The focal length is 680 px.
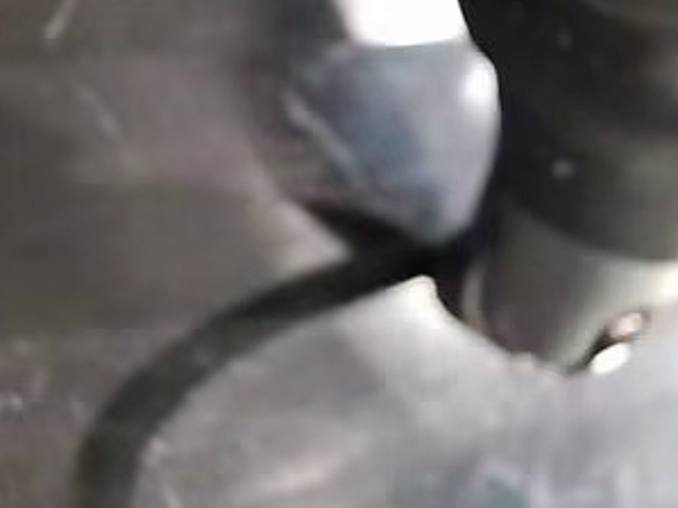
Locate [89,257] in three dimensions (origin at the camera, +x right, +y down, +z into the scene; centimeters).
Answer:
(-3.8, 0.1, 10.1)

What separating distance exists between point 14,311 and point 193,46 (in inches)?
1.85

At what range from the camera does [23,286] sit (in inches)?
3.85

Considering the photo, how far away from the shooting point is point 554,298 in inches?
4.21

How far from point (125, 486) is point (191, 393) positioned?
1.7 centimetres

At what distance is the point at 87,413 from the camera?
0.344 feet

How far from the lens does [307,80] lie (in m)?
0.104

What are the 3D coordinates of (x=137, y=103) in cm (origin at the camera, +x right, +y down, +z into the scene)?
(-2.9, -2.2, 9.6)

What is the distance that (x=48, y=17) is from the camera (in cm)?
8.6

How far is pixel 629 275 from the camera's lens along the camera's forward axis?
0.093m

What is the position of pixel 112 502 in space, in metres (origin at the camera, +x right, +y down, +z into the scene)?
(-0.035, 0.038, 0.108)

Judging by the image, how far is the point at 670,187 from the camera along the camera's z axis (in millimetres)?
79

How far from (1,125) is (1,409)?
4.1 centimetres

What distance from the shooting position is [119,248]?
102 mm

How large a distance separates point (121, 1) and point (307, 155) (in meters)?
0.037

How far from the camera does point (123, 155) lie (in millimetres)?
98

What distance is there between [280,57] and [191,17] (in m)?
0.015
